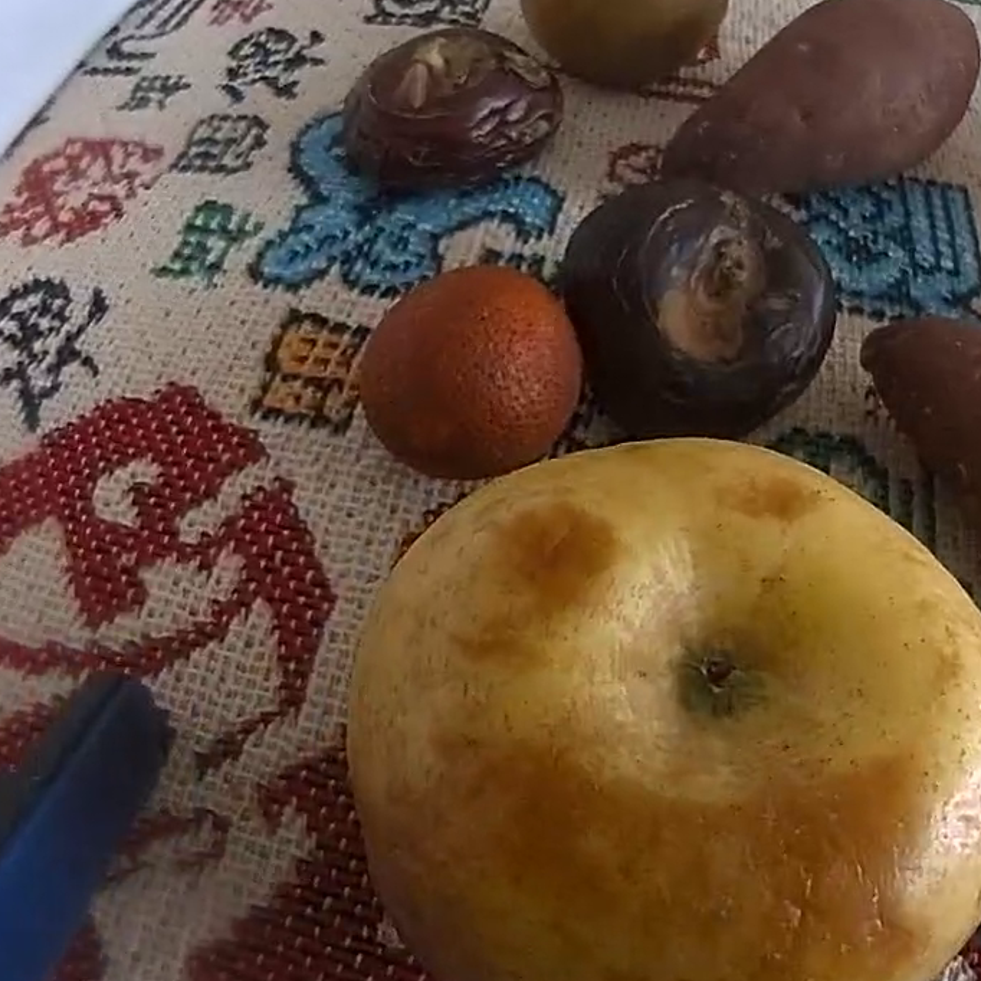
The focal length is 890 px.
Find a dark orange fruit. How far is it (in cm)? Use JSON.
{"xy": [468, 380], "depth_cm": 11.6}
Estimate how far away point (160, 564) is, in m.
0.126
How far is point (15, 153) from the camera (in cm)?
19.1
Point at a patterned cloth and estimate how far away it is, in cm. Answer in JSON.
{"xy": [99, 445], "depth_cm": 13.9}
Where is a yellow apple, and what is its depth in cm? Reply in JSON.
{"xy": [691, 750], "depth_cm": 6.1}
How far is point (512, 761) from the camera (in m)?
0.062
